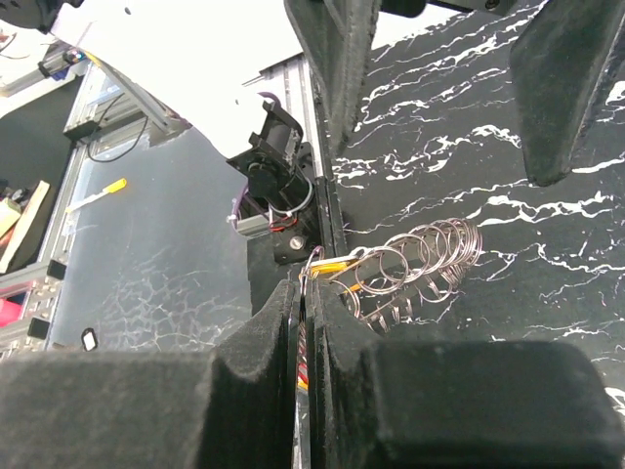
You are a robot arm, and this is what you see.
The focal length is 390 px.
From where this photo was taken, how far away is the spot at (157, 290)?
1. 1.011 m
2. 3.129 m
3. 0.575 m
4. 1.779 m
3.
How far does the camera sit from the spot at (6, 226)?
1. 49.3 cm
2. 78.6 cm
2.
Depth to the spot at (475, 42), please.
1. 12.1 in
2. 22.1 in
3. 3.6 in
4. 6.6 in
2.
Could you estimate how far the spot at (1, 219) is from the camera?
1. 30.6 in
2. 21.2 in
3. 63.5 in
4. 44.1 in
1.
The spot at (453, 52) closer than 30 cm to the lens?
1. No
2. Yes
1.
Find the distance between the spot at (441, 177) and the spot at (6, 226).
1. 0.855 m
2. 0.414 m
1.
